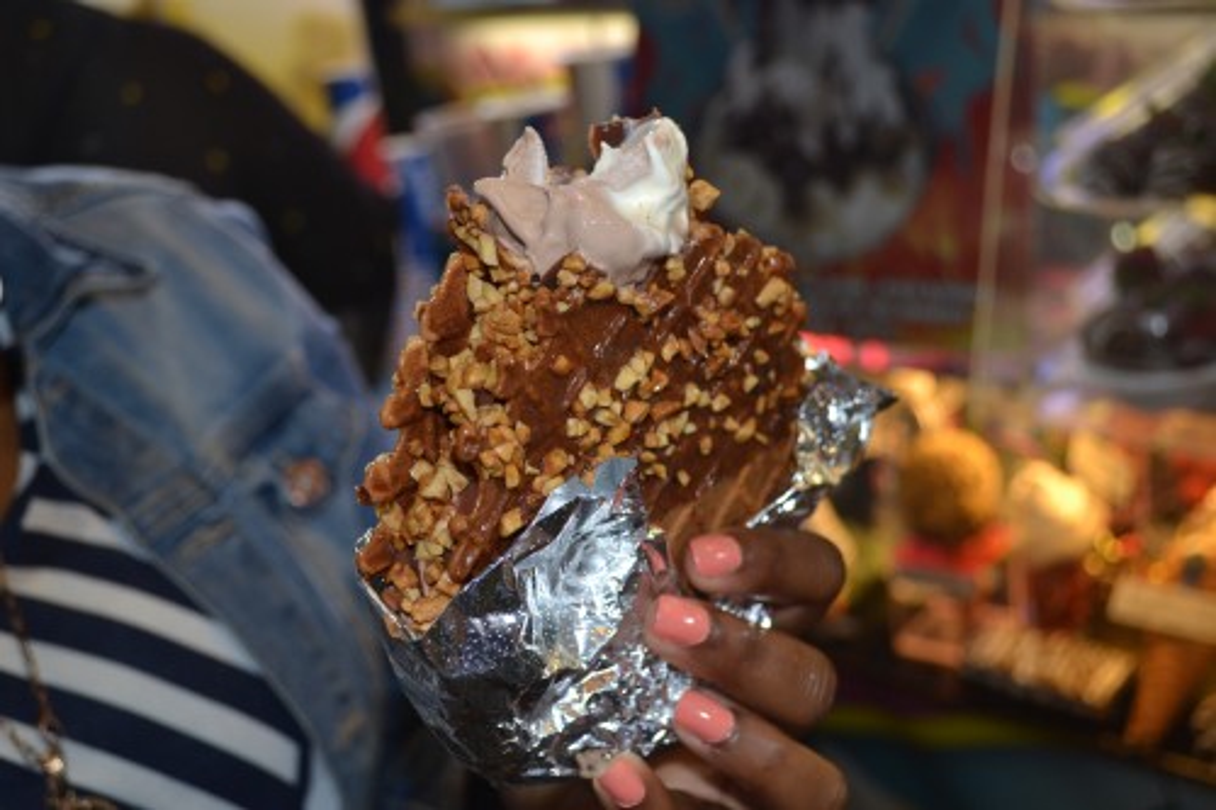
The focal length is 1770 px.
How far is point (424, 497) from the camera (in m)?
0.365
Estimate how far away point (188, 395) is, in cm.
50.4
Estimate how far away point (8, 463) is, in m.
0.471
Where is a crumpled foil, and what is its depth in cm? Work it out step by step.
Position in the image: (589, 609)
Edge pixels: (438, 735), (871, 385)
Apparent size = √((871 − 438)² + (735 − 385)²) = 557 px
Physical size ≈ 11.8 cm
Depth = focal length × physical size / apparent size = 1770 × 11.8 / 557 = 37.5 cm
